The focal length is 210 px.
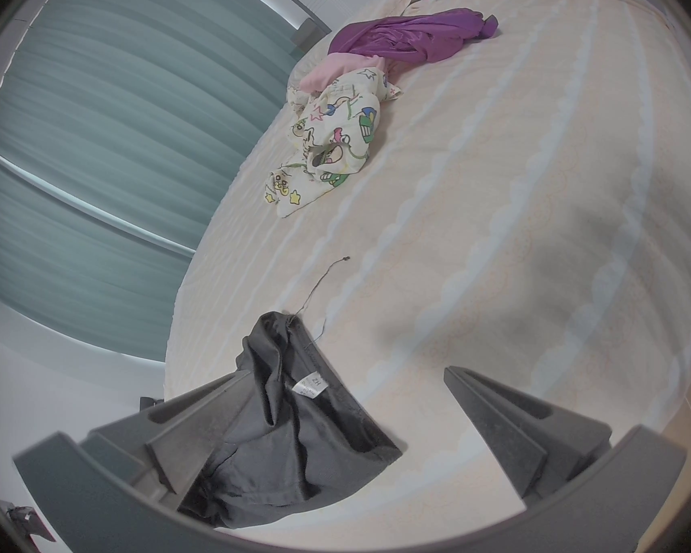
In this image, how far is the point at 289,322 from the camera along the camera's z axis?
22.2cm

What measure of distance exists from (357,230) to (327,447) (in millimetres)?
196

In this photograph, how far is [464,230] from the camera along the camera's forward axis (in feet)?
0.448

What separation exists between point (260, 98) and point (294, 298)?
1.539 meters

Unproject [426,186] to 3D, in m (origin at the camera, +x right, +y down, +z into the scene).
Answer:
(0.072, -0.080, 0.170)

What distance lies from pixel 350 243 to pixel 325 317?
3.09 inches

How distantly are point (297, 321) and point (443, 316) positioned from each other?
155mm

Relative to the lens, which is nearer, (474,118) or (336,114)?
(474,118)

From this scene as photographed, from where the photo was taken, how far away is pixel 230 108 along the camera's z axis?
100.6 centimetres

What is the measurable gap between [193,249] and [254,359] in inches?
66.32

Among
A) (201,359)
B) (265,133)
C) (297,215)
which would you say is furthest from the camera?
(265,133)

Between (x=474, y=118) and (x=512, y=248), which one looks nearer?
(x=512, y=248)

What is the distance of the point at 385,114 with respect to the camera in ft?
0.816

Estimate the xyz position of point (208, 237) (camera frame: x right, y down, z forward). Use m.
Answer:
(-0.685, -0.191, 0.923)

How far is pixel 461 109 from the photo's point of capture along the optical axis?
163 millimetres

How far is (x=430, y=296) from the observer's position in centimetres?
14.1

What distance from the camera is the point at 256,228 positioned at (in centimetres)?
42.8

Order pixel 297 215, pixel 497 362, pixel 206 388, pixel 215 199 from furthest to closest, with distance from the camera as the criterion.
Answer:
pixel 215 199 > pixel 297 215 > pixel 497 362 > pixel 206 388

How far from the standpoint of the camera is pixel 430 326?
5.29 inches

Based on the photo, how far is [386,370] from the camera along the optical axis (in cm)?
14.5

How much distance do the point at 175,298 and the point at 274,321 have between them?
1996mm

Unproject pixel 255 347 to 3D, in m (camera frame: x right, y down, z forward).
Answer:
(-0.102, 0.082, 0.222)

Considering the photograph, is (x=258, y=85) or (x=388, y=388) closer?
(x=388, y=388)
